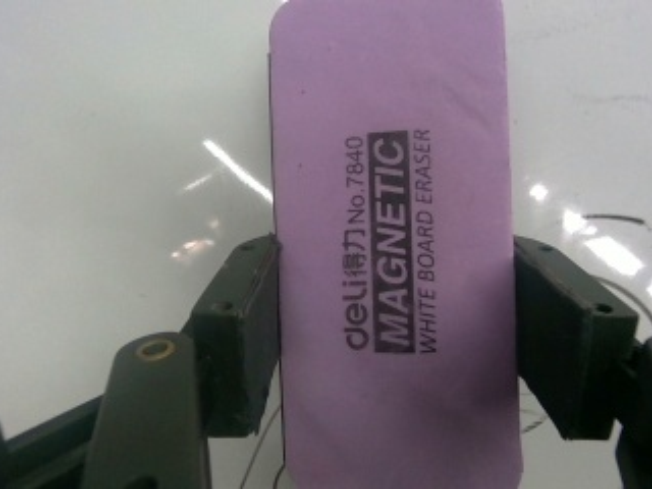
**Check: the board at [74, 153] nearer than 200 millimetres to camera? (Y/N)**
Y.

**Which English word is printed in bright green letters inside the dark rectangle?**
The word inside the dark rectangle is MAGNETIC, but its letters are light purple, not bright green.

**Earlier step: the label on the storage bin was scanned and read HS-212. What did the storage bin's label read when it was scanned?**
HS-212

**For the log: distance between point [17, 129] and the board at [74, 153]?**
18 millimetres.

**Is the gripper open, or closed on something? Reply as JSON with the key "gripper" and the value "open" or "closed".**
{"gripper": "closed"}

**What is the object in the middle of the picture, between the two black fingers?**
A magnetic whiteboard eraser

